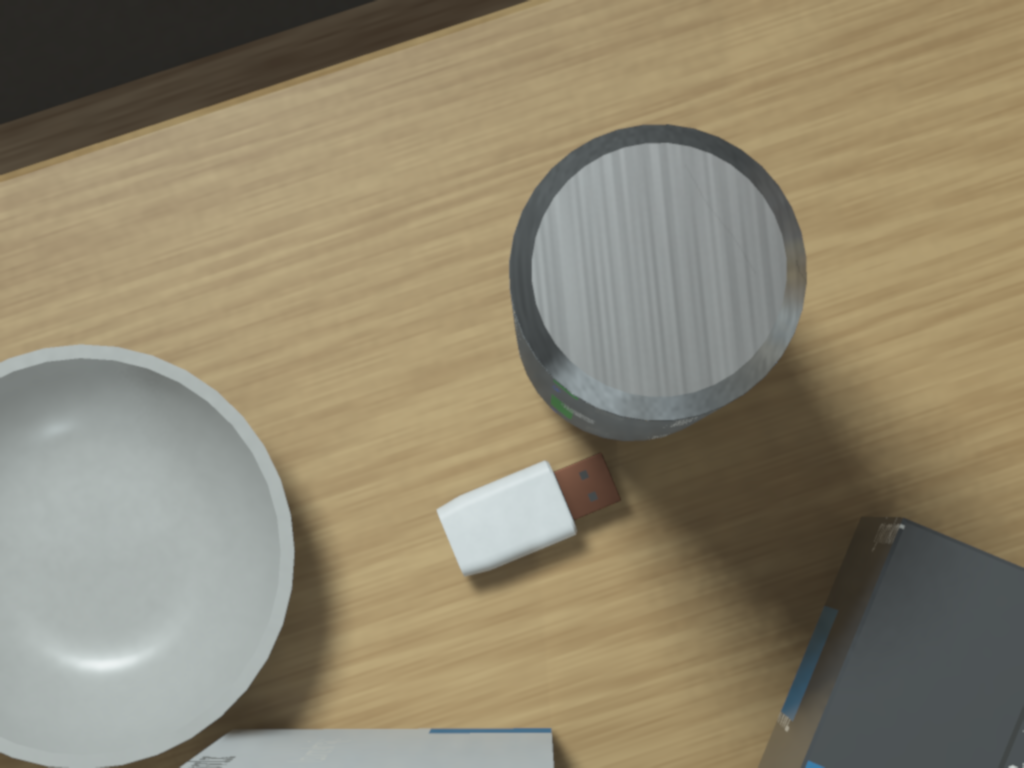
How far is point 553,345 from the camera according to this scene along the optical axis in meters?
0.432

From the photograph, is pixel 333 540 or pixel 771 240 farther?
pixel 333 540

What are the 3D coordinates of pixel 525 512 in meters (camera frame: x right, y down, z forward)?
(0.003, 0.029, 0.554)

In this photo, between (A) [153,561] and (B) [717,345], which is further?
(A) [153,561]

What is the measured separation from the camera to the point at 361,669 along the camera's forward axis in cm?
56.3

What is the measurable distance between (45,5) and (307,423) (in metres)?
0.744

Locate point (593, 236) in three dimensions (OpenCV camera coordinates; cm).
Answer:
(1.4, -2.6, 43.3)

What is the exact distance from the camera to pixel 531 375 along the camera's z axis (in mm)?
525

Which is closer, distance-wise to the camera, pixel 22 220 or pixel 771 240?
pixel 771 240

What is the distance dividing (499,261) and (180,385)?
0.080 m

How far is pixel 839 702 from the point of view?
494 mm

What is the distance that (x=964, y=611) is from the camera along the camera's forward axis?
49.5 centimetres

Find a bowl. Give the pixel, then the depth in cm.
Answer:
(129, 556), 56.0 cm

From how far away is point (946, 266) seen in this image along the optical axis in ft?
1.857

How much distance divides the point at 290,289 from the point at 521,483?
0.071 meters

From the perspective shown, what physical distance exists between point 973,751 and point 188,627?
0.590 ft

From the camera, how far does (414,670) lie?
56.2 cm

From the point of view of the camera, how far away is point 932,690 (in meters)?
0.494
